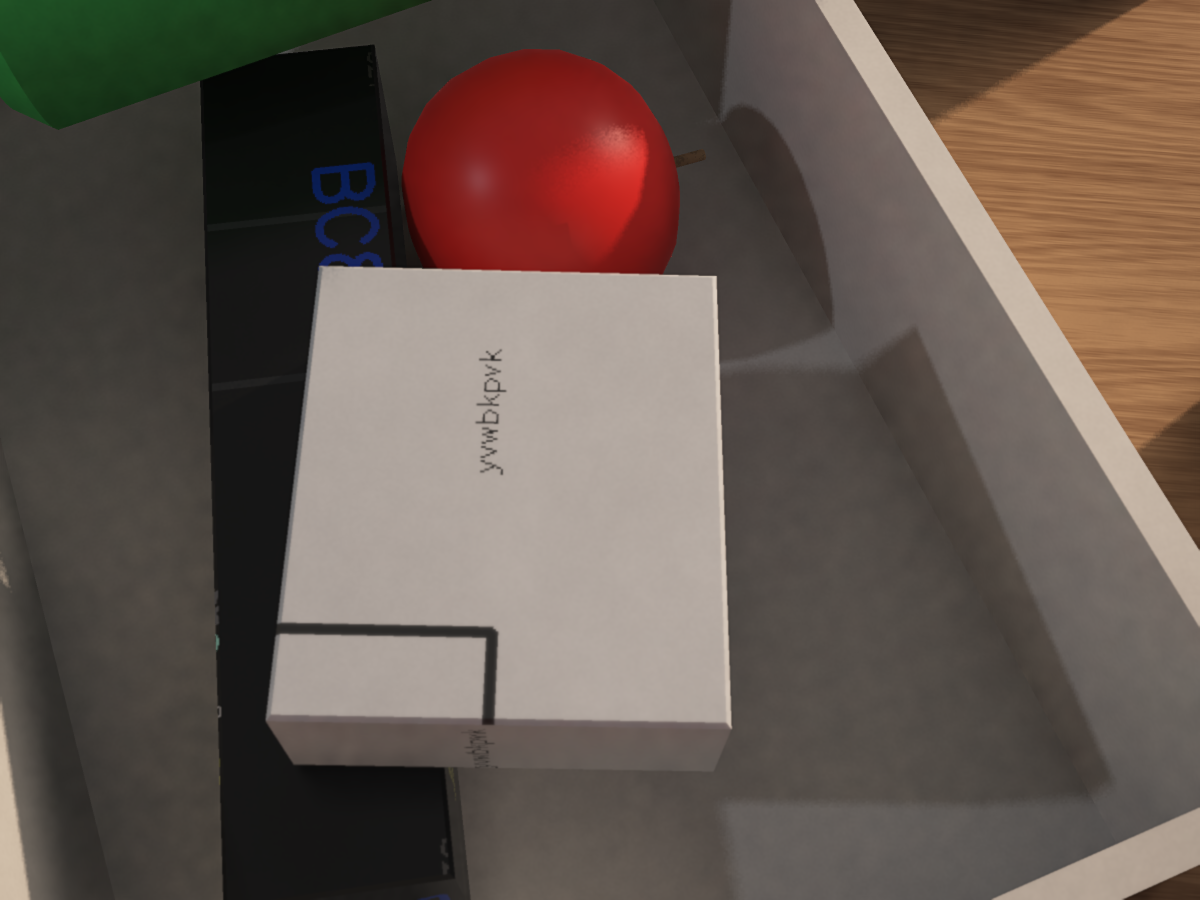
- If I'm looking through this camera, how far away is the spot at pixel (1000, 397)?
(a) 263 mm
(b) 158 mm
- (a) 263 mm
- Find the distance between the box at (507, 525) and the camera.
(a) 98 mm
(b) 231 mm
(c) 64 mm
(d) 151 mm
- (b) 231 mm
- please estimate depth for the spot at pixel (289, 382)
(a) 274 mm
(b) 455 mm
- (a) 274 mm
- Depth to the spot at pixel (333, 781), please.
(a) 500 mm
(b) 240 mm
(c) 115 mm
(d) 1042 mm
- (b) 240 mm
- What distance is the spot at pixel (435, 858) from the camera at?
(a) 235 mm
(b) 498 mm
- (a) 235 mm
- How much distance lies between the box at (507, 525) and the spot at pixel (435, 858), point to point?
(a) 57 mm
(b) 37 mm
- (a) 57 mm
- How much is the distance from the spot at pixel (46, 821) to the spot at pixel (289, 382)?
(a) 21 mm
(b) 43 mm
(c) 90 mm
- (c) 90 mm
